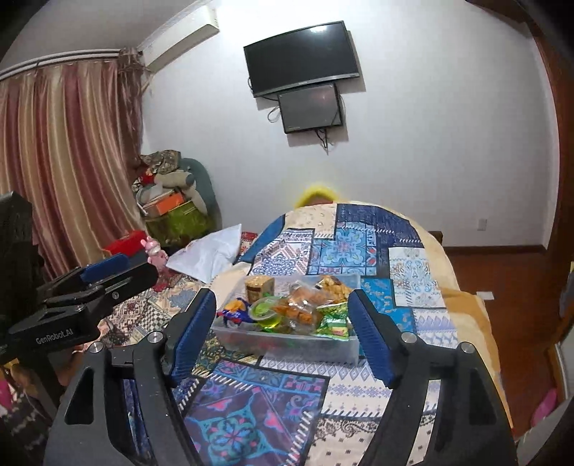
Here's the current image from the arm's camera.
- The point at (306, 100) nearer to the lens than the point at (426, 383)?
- No
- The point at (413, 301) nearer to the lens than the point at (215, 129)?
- Yes
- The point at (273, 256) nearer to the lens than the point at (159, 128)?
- Yes
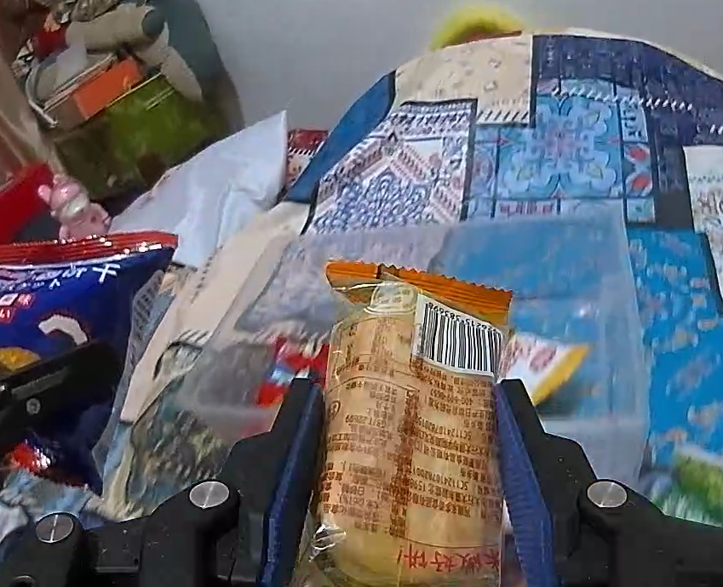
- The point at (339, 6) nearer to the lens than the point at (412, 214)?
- No
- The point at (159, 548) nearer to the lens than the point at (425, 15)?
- Yes
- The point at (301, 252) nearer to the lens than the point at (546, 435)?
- No
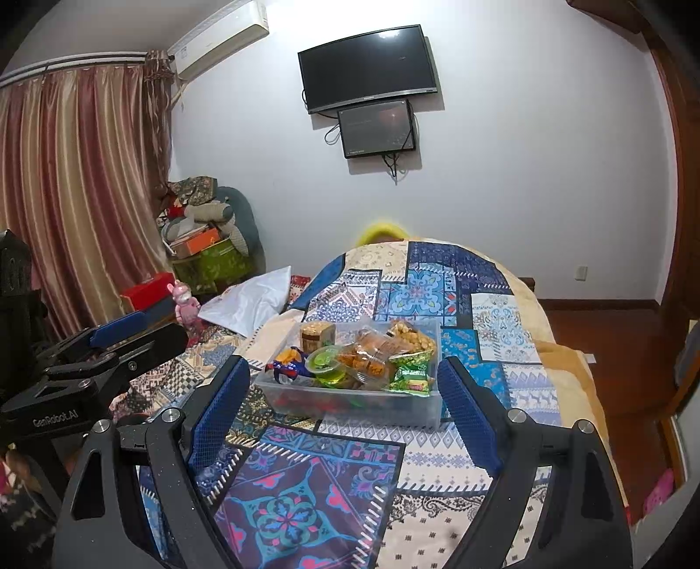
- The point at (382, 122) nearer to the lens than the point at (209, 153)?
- Yes
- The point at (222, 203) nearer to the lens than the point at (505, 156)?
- No
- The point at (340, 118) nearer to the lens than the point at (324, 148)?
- Yes
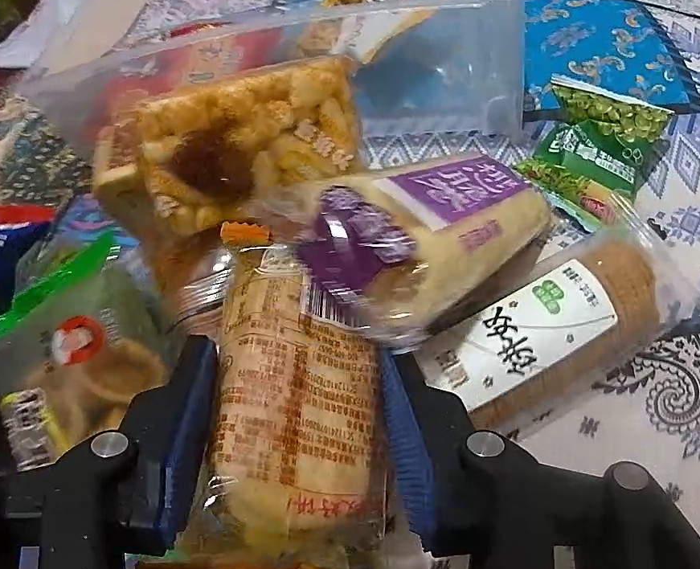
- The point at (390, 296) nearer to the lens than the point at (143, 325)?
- Yes
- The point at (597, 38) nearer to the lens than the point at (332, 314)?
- No
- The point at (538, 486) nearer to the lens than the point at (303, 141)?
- Yes
